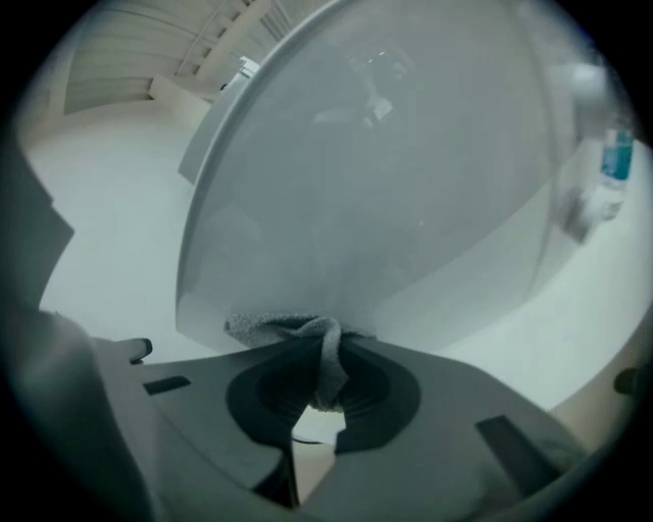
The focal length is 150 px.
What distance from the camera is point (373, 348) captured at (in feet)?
0.267

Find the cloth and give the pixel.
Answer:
[297,331]

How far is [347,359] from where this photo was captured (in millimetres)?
85
